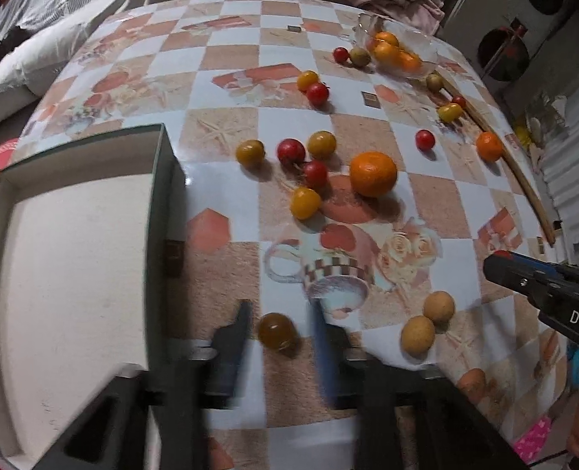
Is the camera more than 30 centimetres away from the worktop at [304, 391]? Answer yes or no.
No

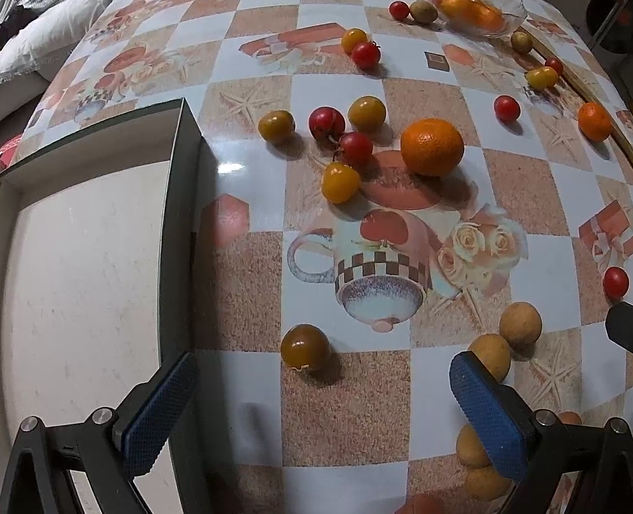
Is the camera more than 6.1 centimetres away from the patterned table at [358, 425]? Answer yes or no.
Yes

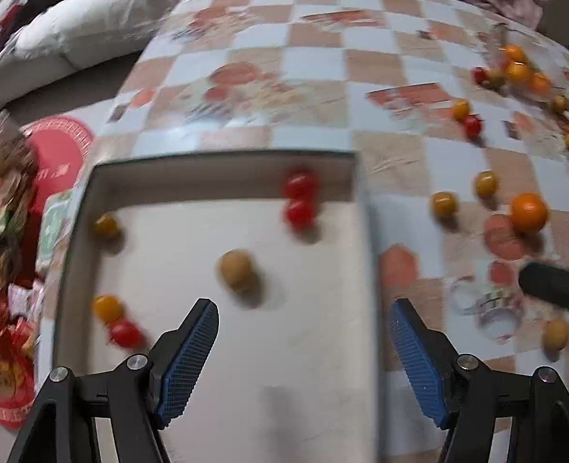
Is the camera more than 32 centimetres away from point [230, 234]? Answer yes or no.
No

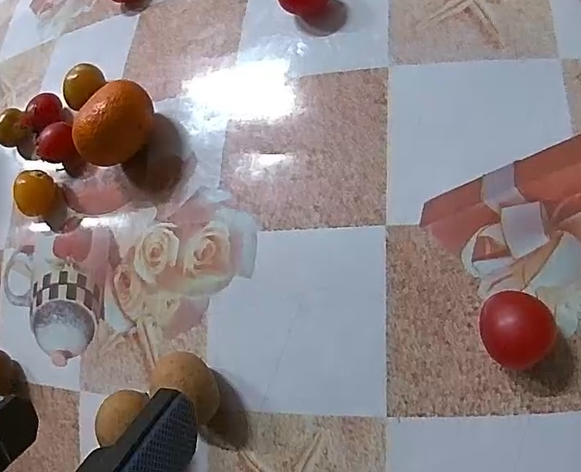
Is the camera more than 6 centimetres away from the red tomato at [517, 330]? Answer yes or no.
Yes

